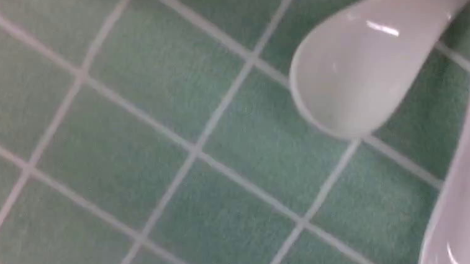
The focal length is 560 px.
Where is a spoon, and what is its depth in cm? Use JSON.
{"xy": [362, 53], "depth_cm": 18.7}
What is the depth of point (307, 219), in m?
0.211
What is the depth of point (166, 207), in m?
0.211
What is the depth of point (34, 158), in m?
0.208
